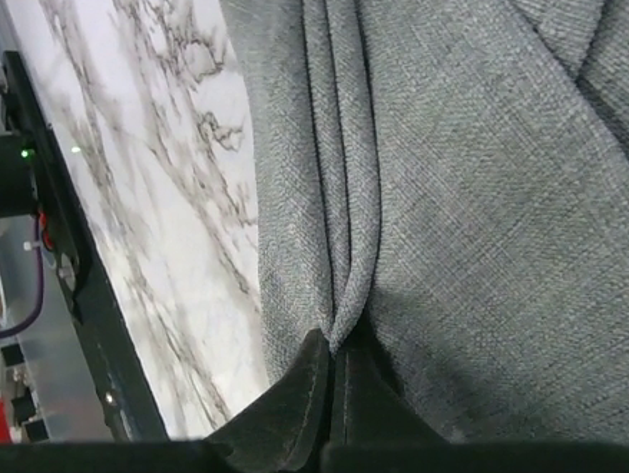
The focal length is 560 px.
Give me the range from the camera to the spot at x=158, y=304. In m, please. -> 0.311
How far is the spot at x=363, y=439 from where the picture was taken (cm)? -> 7.6
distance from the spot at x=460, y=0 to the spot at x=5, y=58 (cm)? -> 46.7
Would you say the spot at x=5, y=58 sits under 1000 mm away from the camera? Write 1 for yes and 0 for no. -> 1
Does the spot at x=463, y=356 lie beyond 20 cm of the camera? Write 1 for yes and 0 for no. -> 0
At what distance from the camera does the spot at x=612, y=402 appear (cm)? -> 9.4
